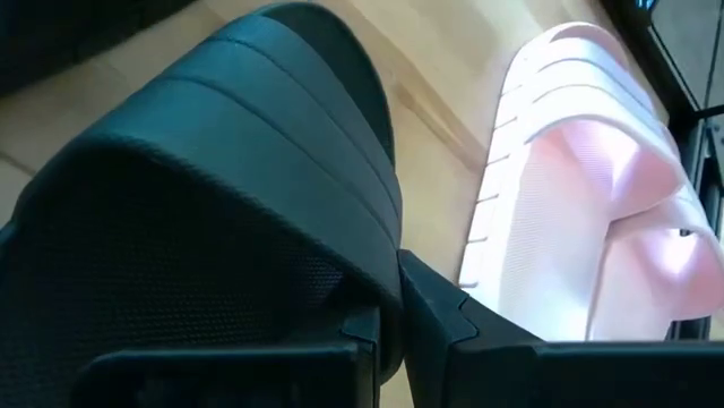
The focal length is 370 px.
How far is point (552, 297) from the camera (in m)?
0.20
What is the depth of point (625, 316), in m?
0.23
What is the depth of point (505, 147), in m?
0.20
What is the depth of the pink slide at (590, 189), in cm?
20.8
